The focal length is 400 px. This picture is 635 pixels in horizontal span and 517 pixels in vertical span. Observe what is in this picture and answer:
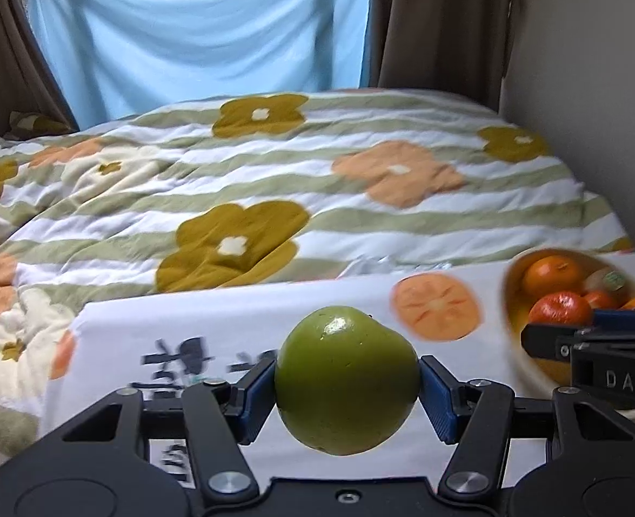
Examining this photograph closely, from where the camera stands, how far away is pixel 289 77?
146.6 cm

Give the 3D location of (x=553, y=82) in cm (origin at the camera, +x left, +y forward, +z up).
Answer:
(-75.4, 105.7, 58.8)

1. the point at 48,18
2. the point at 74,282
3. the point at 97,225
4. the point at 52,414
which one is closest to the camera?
the point at 52,414

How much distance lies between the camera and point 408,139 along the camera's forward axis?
995 mm

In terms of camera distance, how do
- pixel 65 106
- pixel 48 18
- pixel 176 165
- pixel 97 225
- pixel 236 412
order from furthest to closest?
pixel 65 106 > pixel 48 18 > pixel 176 165 > pixel 97 225 > pixel 236 412

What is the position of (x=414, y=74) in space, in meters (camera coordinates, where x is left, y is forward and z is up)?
(-0.349, 1.365, 0.688)

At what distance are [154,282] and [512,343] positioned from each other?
0.58 meters

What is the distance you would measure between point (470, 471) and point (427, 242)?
67.4cm

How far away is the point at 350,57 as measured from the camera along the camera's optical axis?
146.3 cm

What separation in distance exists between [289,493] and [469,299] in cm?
33.5

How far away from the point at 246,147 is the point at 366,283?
71.3 centimetres

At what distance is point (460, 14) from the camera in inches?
47.78

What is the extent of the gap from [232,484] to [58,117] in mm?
1709

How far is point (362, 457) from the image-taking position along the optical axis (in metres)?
0.25

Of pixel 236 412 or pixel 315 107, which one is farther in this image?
pixel 315 107

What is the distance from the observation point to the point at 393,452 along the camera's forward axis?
25.4 centimetres

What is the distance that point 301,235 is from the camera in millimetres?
703

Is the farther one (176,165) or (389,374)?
(176,165)

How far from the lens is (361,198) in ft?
2.61

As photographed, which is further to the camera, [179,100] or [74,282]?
[179,100]

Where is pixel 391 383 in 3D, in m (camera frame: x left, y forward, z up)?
(-0.023, 0.122, -0.039)

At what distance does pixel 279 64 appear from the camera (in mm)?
1426

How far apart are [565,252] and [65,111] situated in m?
1.69
